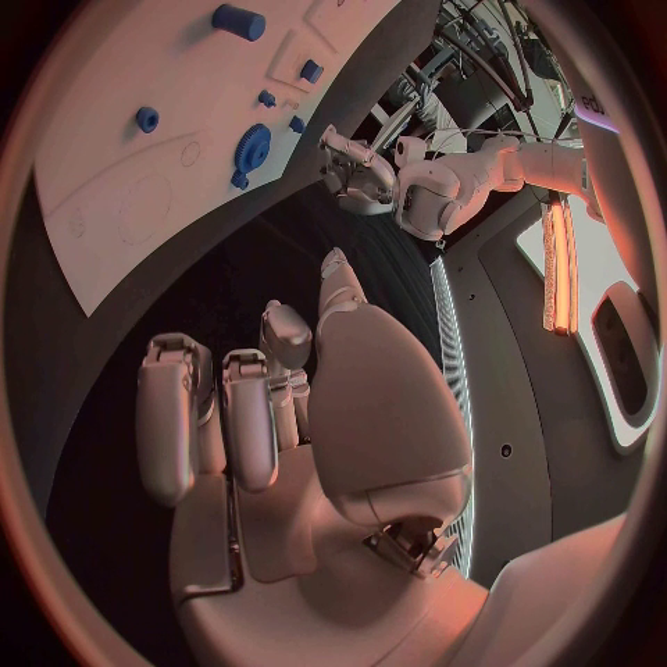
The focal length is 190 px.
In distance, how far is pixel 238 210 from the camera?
0.330 metres

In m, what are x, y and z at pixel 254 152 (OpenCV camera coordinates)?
(-0.095, -0.190, 0.191)

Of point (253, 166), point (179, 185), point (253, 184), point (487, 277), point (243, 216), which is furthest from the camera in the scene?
point (487, 277)

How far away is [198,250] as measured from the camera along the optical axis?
10.97 inches

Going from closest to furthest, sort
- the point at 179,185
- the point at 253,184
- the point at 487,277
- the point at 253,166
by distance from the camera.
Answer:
1. the point at 179,185
2. the point at 253,166
3. the point at 253,184
4. the point at 487,277

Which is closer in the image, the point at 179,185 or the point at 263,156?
the point at 179,185

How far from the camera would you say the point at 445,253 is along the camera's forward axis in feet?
8.181

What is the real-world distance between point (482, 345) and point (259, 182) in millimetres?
1951

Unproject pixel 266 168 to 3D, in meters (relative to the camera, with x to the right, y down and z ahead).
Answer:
(-0.114, -0.242, 0.284)

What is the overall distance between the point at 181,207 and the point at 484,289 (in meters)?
2.454

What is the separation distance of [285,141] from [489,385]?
5.892 ft

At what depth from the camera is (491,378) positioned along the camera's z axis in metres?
1.199

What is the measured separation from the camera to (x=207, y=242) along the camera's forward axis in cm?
29.5

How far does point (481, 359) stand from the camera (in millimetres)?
1352

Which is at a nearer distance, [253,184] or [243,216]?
[253,184]

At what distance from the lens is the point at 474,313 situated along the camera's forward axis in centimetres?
163.2

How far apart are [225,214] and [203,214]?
0.301ft

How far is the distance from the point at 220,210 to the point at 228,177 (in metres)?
0.079

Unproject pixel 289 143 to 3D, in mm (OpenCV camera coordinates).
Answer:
(-72, -285, 281)

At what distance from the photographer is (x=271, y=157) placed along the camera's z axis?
0.269 m

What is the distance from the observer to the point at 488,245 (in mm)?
1851

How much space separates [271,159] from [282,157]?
0.041m
